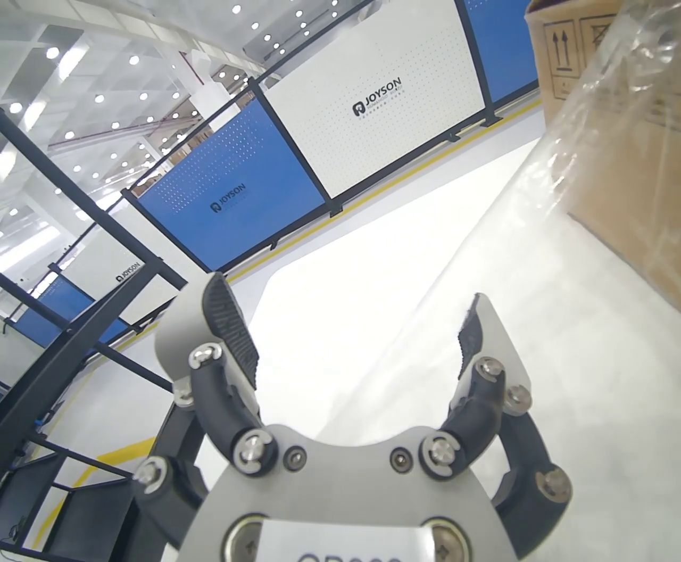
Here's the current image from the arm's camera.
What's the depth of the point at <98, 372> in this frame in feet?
8.0
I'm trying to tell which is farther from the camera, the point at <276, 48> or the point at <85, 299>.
point at <276, 48>
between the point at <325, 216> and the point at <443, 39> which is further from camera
point at <325, 216>
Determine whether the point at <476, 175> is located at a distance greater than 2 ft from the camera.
No
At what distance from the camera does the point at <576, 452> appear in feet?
0.4
